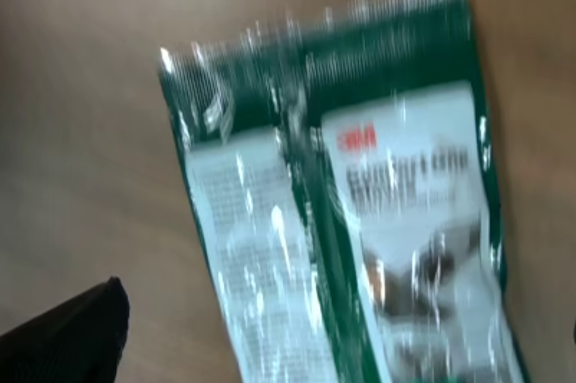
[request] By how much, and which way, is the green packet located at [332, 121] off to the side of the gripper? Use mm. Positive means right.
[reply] -8
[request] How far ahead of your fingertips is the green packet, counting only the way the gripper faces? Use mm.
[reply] 100
